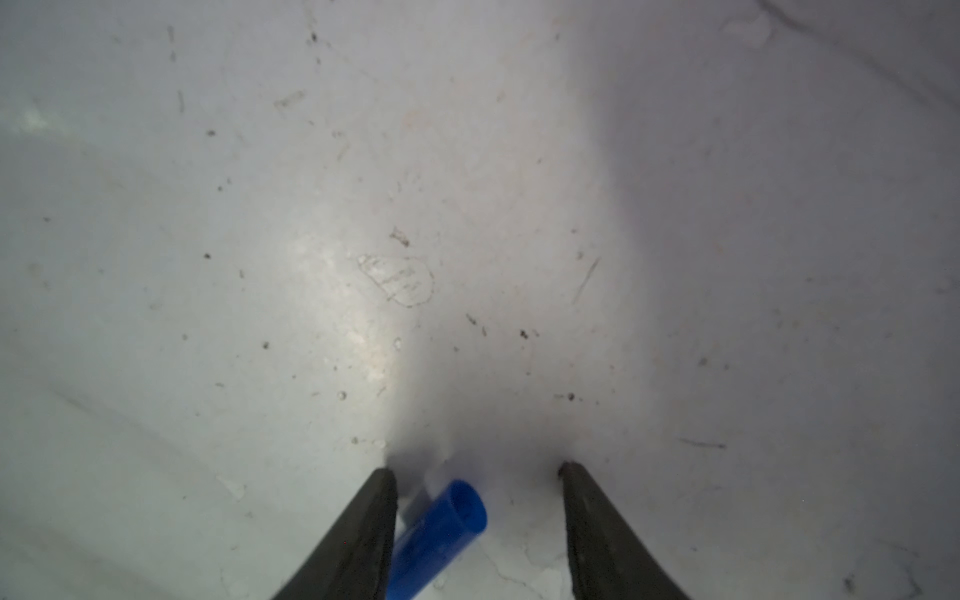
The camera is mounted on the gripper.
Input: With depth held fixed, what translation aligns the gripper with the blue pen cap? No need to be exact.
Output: Left: 8 mm and down: 5 mm.
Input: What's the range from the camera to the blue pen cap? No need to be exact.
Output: ~88 mm.
